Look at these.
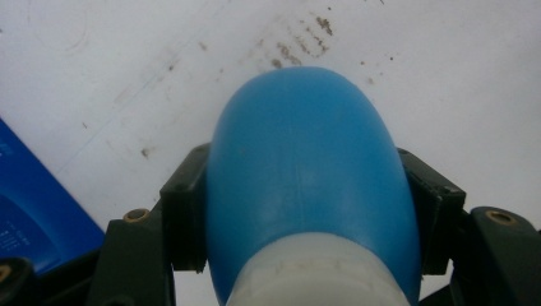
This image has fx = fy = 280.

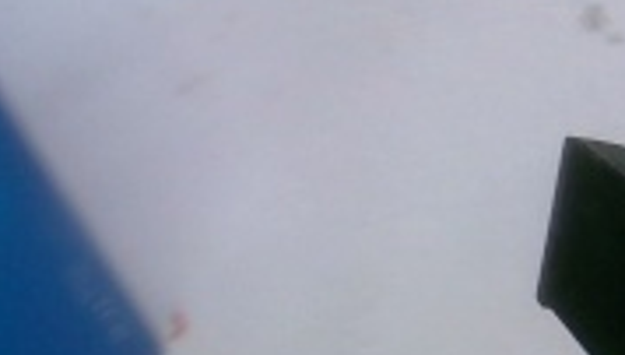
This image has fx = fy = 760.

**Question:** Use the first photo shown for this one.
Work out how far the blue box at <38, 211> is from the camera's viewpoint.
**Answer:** 22.1cm

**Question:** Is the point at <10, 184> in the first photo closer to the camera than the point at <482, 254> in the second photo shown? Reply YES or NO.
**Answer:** YES

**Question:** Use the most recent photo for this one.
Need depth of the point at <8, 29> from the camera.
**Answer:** 27.6cm

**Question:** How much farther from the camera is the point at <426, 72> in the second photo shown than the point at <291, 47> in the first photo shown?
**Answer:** 6.9cm

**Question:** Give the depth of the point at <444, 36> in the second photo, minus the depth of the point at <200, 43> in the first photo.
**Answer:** 6.2cm

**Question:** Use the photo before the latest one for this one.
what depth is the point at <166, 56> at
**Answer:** 22.2cm

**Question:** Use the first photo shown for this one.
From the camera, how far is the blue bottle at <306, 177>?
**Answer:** 7.0cm

